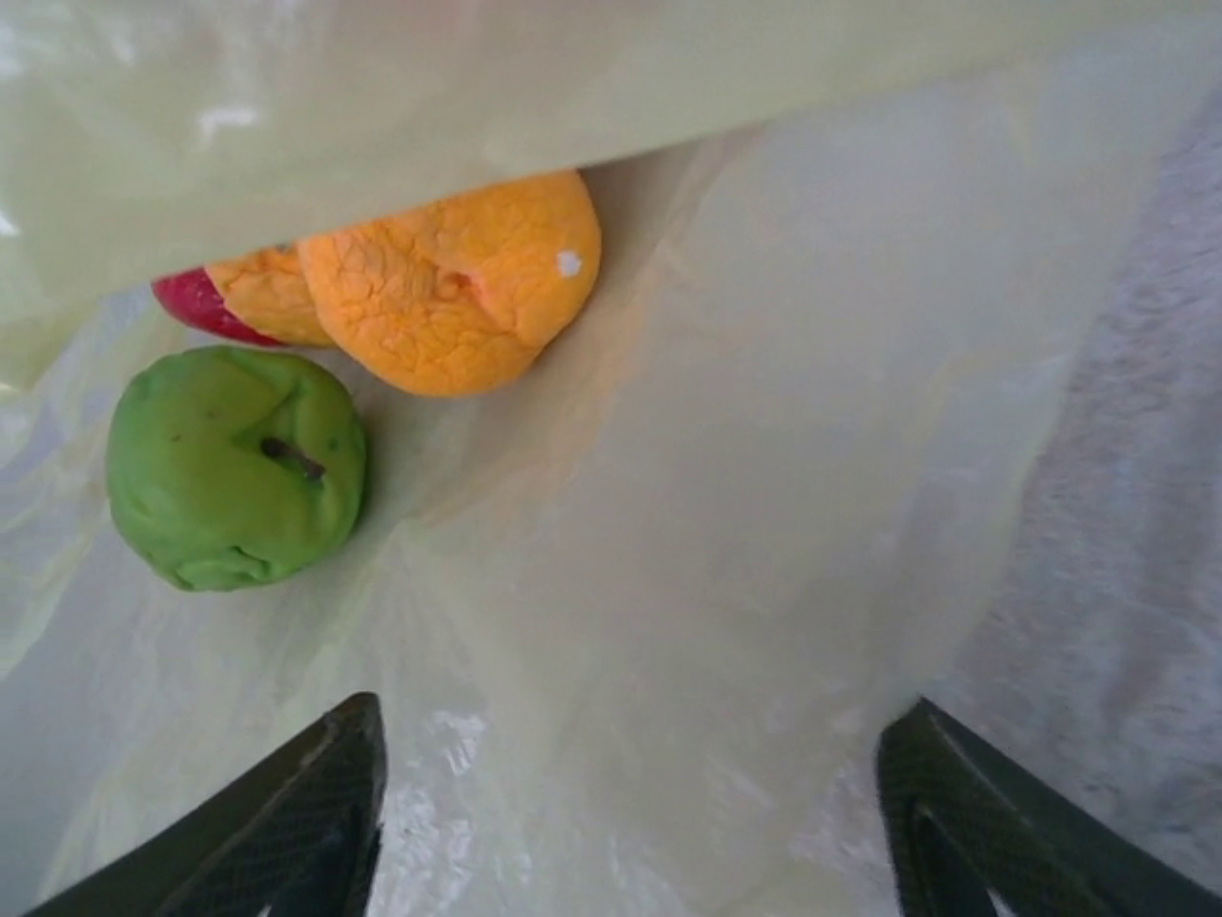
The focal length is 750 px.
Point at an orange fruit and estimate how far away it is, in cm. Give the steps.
Pixel: (449, 279)
Opposite edges: (330, 334), (600, 255)
Size in the image = √((600 − 330)² + (334 − 255)²) = 281 px
True size ≈ 6.1 cm
Distance from the camera = focal length × true size ÷ size in the image = 750 × 6.1 ÷ 281 = 16.3 cm
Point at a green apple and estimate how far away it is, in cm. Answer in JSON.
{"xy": [233, 465], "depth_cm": 19.3}
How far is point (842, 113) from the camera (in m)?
0.14
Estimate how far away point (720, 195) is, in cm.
16.0
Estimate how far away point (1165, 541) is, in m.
0.10
